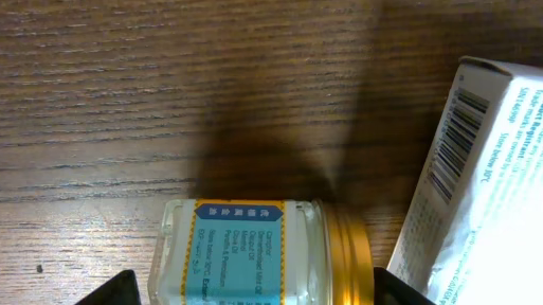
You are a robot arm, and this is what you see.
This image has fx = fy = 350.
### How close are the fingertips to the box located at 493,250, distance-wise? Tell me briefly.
Close to 6.1cm.

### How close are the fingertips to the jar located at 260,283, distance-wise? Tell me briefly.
Close to 2.0cm.

